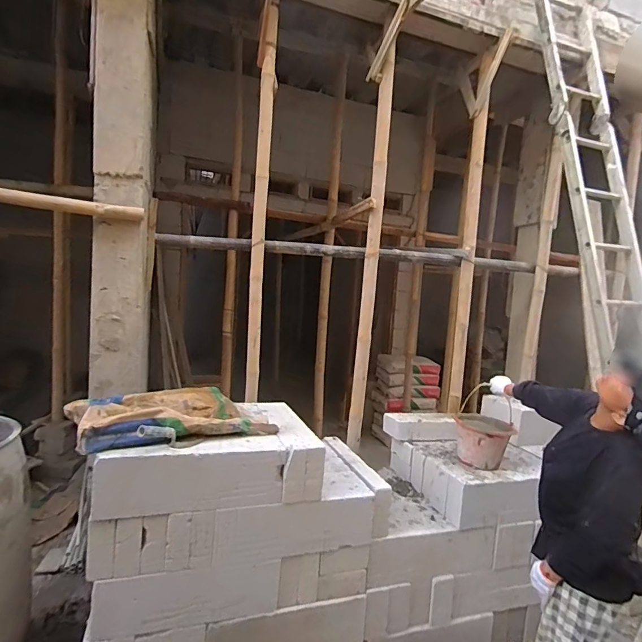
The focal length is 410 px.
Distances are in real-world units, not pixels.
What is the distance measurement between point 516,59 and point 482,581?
2.688 meters

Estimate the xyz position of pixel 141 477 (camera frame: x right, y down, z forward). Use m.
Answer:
(-0.574, 0.500, 1.326)

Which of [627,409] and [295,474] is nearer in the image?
[627,409]

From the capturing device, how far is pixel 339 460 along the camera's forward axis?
1.900 m

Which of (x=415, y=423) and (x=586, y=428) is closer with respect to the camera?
(x=586, y=428)

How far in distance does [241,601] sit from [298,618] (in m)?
0.247

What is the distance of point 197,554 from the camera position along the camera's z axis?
1.419 metres

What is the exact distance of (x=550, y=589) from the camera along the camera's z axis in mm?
1268

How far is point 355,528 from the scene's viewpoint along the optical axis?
62.86 inches

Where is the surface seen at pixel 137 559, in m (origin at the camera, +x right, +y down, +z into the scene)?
(-0.600, 0.777, 1.353)

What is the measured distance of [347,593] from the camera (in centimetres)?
161.4

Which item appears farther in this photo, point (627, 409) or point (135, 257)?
point (135, 257)

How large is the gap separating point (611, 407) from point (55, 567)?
260.8 centimetres

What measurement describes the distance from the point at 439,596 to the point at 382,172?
2029 mm

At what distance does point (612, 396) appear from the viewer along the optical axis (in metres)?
1.222

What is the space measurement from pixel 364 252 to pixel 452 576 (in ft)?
5.254

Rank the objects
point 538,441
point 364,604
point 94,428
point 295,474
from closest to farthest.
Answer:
point 94,428, point 295,474, point 364,604, point 538,441

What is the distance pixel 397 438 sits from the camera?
2.183m

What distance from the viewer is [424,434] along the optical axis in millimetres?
2177

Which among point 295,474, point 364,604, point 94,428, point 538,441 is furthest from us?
point 538,441

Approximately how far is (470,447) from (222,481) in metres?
1.147

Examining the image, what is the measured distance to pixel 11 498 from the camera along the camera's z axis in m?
1.384

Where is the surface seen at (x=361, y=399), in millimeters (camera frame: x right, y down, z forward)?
(229, 443, 2344)
